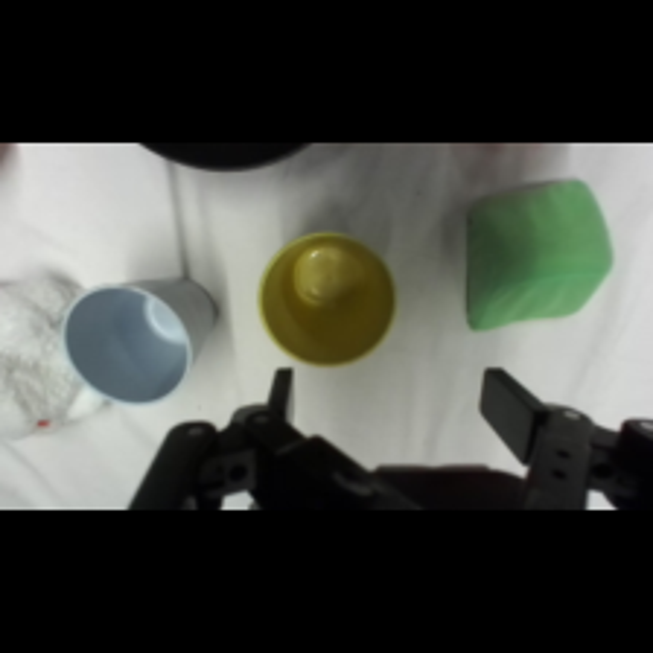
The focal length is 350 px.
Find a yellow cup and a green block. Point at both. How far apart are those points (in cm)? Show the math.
Yellow cup: pixel (327, 301), depth: about 27.7 cm
Green block: pixel (537, 252), depth: about 22.4 cm
Difference across the image: about 13.6 cm
Depth difference = 27.7 - 22.4 = 5.3 cm
Total distance = sqrt(difference across the image^2 + depth difference^2) = sqrt(13.6^2 + 5.3^2) = 14.6 cm
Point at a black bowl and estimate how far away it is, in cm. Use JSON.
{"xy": [225, 158], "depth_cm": 20.4}
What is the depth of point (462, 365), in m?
0.296
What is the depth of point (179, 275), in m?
0.281
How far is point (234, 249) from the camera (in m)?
0.272
